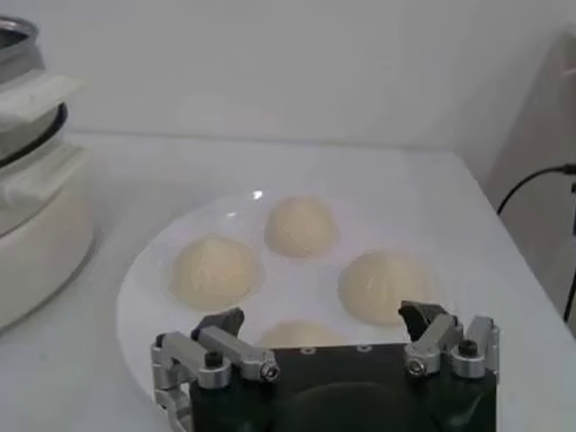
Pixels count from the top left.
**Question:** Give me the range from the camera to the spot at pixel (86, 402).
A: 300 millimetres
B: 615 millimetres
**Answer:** A

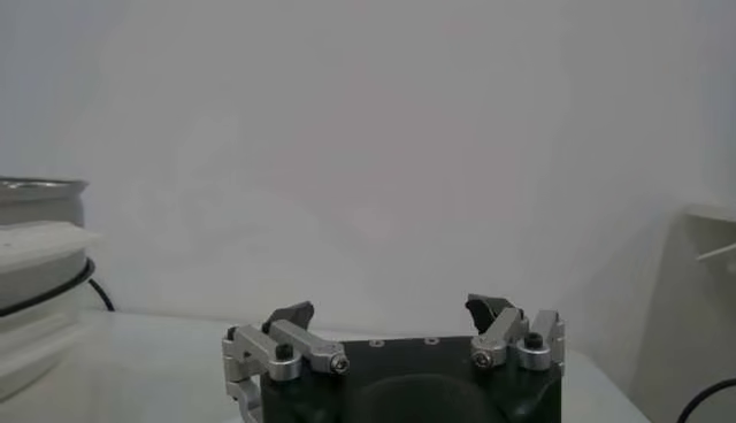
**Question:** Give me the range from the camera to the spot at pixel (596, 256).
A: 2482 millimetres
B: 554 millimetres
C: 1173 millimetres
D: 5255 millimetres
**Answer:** B

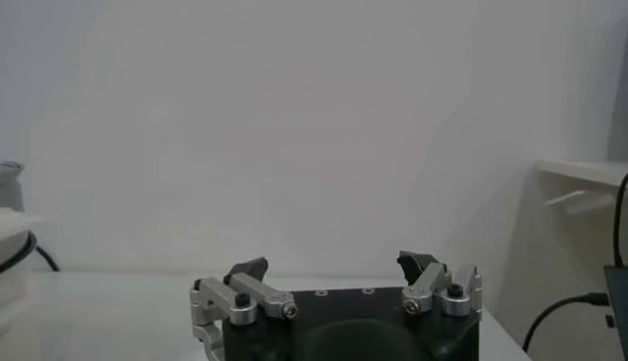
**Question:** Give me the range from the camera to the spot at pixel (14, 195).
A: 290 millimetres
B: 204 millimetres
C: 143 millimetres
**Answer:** A

